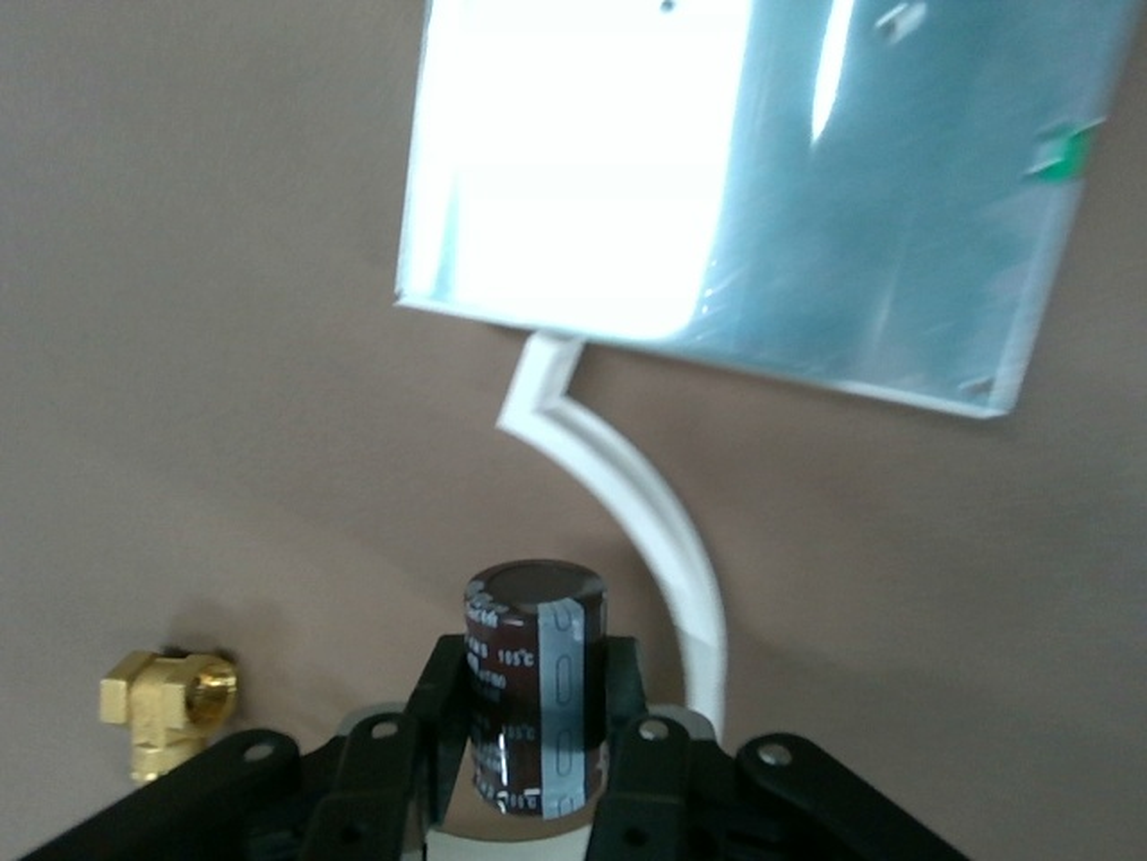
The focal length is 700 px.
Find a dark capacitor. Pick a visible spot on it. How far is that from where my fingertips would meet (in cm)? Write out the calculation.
Where the fingertips would meet: at (535, 701), depth ~ 16.4 cm
Dark capacitor: at (534, 682), depth ~ 13.8 cm
Ahead = object depth - fingertip depth = 13.8 - 16.4 = -2.6 cm
Right of the fingertips ~ 0.2 cm
Down from the fingertips ~ -1.4 cm
Total distance = sqrt(ahead**2 + right**2 + down**2) = sqrt((-2.6)**2 + 0.2**2 + (-1.4)**2) = 3.0 cm
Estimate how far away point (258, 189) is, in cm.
20.4
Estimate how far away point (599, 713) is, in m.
0.15
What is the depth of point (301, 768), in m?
0.11
